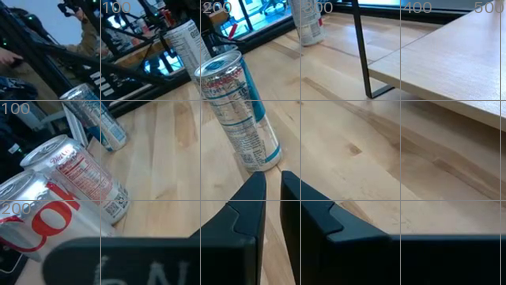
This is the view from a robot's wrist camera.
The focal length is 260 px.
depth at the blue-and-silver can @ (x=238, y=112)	0.264 meters
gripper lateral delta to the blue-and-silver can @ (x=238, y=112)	left: 0.025 meters
